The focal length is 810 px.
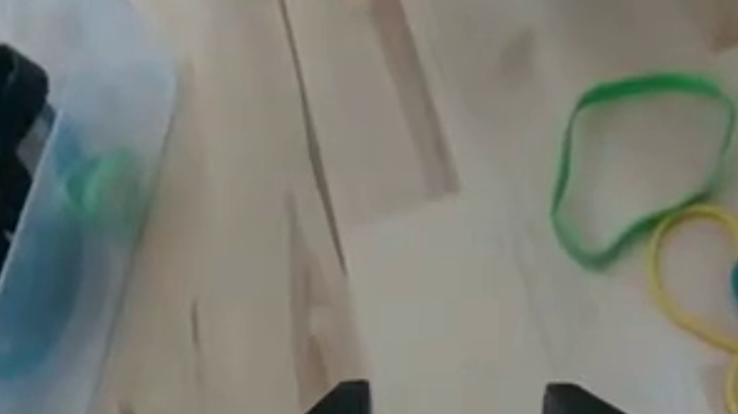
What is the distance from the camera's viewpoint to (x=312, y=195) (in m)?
0.281

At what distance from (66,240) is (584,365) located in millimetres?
172

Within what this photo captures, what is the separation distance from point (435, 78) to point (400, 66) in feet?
0.051

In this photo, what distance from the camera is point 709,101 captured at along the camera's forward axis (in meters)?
0.246

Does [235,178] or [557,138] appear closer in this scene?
[557,138]

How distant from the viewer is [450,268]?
0.250 m

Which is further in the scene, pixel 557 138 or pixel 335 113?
pixel 335 113

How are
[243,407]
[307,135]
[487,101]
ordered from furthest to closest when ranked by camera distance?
1. [307,135]
2. [487,101]
3. [243,407]

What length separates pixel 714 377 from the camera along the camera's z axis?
20.7 centimetres

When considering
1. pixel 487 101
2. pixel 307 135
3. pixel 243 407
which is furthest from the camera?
pixel 307 135

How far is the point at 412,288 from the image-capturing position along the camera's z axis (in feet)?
0.822

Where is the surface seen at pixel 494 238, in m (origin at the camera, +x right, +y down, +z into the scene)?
(0.039, 0.010, 0.249)

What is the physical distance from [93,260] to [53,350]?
0.112 feet

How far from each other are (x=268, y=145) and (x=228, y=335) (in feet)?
0.240

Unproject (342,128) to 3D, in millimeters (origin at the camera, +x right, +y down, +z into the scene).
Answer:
(-9, -27, 291)

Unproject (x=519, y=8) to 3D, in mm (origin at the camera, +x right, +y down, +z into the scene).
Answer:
(53, -69, 288)

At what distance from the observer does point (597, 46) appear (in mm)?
270

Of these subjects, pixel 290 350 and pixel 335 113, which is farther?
pixel 335 113

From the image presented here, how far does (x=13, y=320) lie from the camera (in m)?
0.247

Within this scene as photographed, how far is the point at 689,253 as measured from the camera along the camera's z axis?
0.225m

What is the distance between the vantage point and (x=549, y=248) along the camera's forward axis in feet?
0.791

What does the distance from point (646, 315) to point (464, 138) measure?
8.5 cm

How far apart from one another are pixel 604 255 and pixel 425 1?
0.125 m
